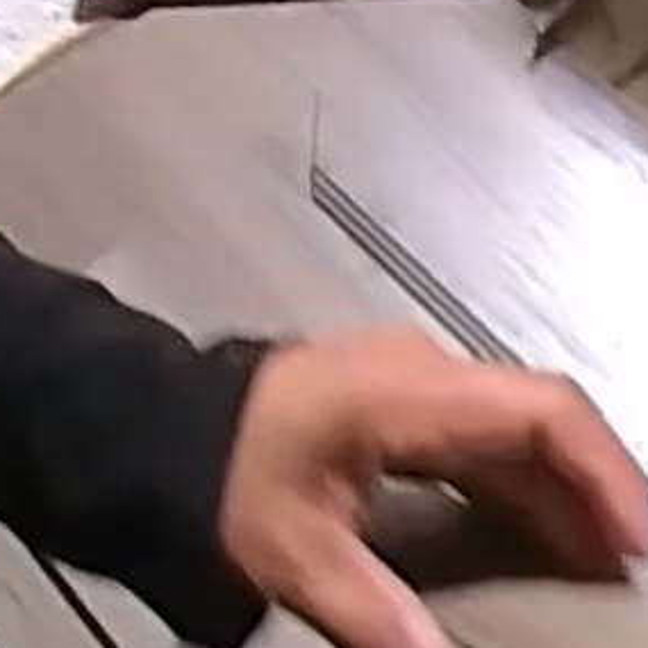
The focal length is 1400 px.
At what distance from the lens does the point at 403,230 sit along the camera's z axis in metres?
0.654

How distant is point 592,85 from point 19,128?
0.937ft

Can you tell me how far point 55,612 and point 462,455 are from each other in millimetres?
299

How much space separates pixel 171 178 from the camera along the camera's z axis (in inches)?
26.71

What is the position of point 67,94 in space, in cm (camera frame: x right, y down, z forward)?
(-12.9, -11.5, 70.3)

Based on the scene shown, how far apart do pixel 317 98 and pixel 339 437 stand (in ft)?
1.173

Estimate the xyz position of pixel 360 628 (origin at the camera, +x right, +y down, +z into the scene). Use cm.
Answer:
(0.9, 7.0, 33.6)

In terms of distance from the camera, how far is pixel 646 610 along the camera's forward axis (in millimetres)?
328

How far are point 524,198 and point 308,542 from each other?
34.7 centimetres

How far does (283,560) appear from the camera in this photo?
1.117ft

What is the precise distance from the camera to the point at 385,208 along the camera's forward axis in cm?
65.4

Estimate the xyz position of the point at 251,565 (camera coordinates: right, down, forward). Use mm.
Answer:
(-17, 57, 344)

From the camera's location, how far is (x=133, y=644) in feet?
1.904

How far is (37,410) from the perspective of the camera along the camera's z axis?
36.9cm

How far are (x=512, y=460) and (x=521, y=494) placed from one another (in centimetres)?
1.4

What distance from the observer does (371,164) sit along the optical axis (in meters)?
0.656

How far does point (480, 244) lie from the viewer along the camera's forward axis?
65.0cm
